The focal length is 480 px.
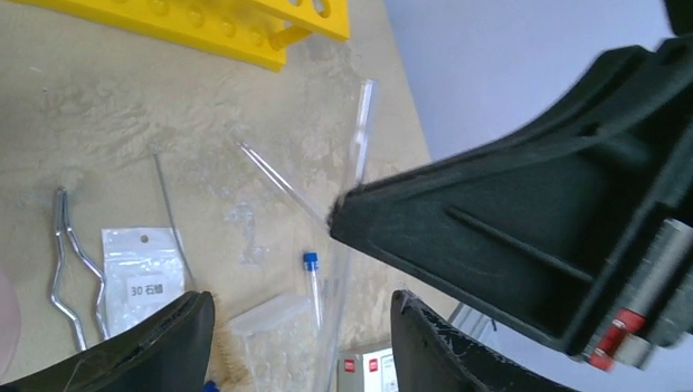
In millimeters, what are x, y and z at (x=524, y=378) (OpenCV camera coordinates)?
(30, 31, 81)

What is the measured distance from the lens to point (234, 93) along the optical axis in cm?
41.9

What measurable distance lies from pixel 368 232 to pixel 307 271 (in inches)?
12.77

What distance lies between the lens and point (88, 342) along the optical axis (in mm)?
297

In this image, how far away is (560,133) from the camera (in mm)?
149

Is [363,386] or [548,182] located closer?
[548,182]

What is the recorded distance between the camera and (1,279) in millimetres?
145

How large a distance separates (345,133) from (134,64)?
0.246 m

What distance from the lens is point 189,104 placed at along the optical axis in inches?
14.99

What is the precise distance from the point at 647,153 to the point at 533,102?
0.491 meters

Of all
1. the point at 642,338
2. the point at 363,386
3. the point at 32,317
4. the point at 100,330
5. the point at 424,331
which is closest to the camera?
the point at 424,331

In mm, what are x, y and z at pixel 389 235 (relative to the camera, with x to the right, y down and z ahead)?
(13, 12, 149)

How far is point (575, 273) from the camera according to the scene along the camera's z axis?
0.146m

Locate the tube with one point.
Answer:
[356,161]

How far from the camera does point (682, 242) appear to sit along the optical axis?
13.7 cm

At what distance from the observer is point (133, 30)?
0.347 metres

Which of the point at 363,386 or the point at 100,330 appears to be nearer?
the point at 100,330

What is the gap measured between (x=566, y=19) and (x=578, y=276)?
0.492m
